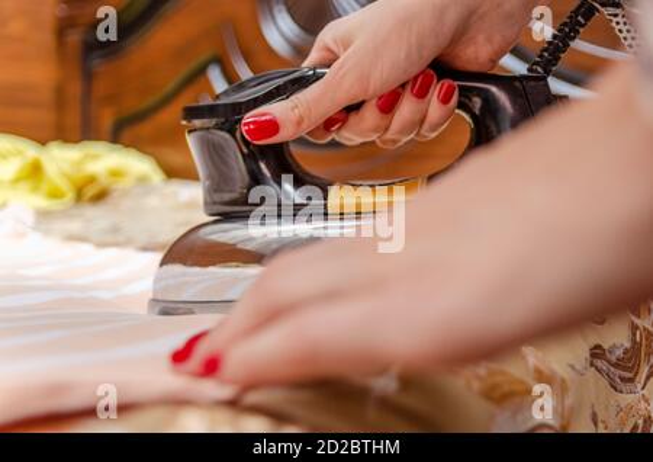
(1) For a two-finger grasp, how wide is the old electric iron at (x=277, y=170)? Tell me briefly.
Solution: I'd say 8.9 cm.
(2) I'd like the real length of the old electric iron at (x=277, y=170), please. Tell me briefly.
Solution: 22.7 cm, roughly.
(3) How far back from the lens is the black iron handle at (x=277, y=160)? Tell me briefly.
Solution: About 73.0 cm.
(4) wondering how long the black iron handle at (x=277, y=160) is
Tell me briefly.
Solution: I'd say 19.2 cm.
